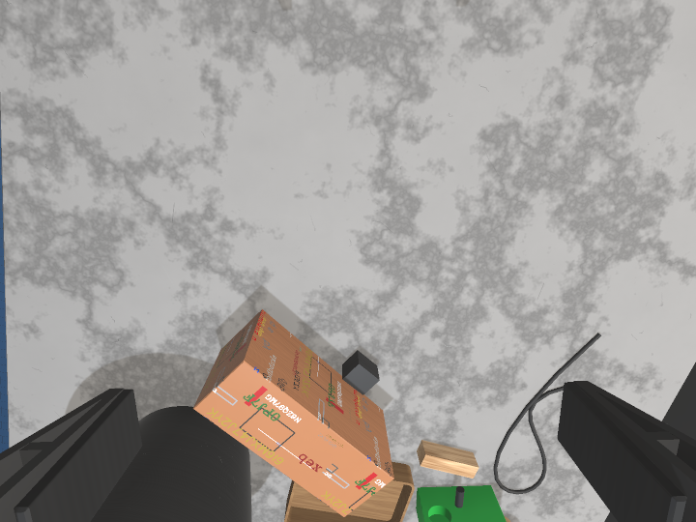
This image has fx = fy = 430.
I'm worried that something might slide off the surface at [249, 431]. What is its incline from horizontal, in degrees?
0
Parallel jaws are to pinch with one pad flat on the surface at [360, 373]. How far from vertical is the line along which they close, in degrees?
1
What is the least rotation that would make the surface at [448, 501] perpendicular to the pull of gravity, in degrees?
90
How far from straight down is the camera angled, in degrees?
19
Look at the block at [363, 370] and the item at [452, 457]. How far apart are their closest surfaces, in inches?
4.2
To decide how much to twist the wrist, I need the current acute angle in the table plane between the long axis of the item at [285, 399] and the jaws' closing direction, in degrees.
46
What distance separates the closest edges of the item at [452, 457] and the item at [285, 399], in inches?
2.5
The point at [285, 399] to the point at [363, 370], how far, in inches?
3.9
